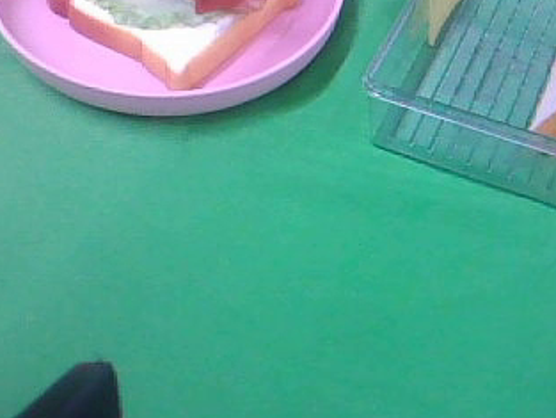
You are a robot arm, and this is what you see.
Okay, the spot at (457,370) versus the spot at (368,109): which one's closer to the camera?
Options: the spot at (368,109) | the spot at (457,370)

the spot at (457,370)

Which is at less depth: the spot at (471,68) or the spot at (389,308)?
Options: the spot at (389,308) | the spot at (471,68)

the spot at (389,308)

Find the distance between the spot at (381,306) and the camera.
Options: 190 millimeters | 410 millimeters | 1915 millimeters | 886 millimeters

410 millimeters

